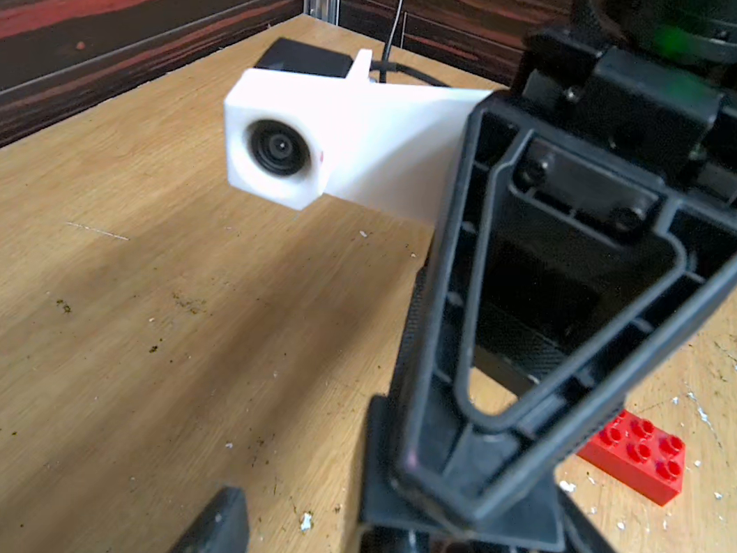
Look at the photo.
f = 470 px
Query: Estimate how far from the lens the spot at 515,533 is. Answer in centimetres. Round it. Leave out the unit.
Result: 8
Query: How far is the spot at 1,248 beyond the spot at 609,346 as seen from the camera? Answer in centimetres. Round it. Leave out the unit.
Result: 25
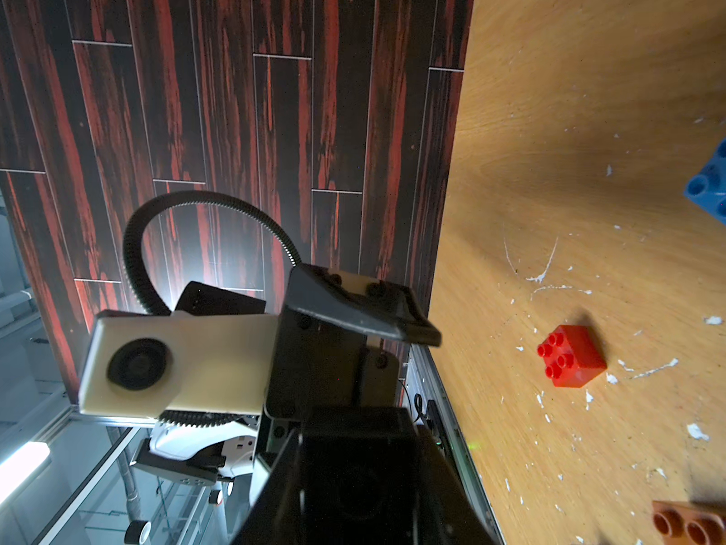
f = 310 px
Query: Estimate how far from the lens the spot at 172,137 is. Answer in centimetres. Round it. Leave out the unit.
Result: 62
Query: How far is the spot at 536,47 beyond the spot at 301,291 as seen from the camera? Answer in centimetres. Round it. Leave out the unit.
Result: 16
